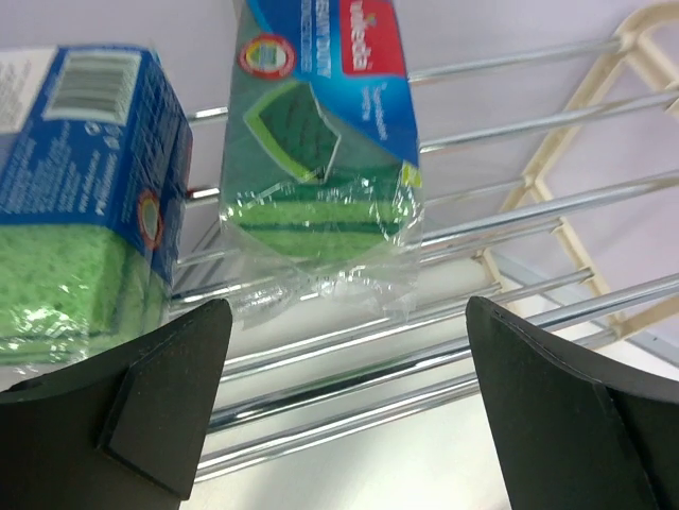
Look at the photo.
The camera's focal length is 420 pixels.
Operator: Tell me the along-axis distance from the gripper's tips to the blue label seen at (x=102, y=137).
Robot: The blue label seen at (x=102, y=137): 4.7cm.
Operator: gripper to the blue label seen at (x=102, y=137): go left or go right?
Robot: The blue label seen at (x=102, y=137)? left.
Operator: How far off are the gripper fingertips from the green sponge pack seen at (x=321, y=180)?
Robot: roughly 4.7cm
